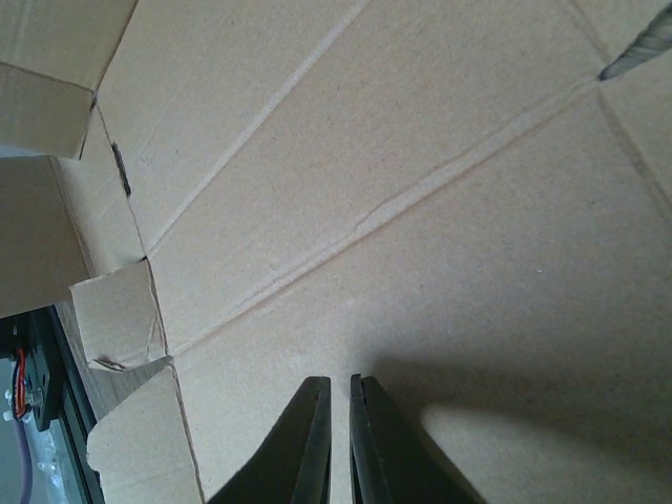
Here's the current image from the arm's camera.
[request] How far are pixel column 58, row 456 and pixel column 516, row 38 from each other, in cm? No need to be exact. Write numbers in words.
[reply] Thirty-eight centimetres.
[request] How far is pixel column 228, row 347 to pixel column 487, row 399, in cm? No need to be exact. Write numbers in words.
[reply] Nine centimetres.
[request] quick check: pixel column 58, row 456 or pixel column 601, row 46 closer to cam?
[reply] Pixel column 601, row 46.
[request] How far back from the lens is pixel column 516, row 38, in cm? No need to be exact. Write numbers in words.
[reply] Seven centimetres.
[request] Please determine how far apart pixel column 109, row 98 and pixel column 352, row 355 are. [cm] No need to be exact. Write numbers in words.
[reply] Twenty centimetres.
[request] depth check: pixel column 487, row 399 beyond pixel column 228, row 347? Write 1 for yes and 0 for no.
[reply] 0
